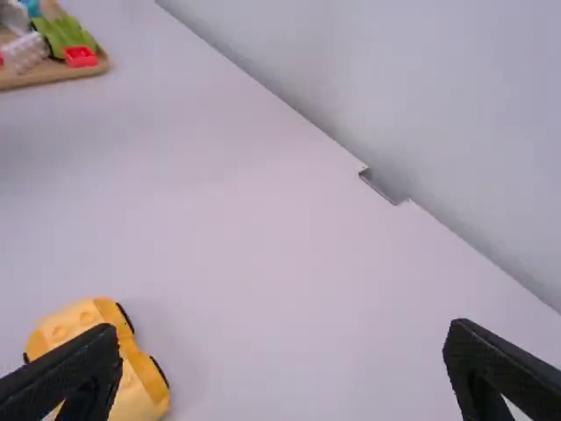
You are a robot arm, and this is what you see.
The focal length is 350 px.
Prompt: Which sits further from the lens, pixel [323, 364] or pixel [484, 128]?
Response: pixel [484, 128]

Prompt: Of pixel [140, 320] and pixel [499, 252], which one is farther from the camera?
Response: pixel [499, 252]

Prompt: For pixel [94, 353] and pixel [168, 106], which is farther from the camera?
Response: pixel [168, 106]

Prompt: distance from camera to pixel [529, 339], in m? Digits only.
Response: 0.324

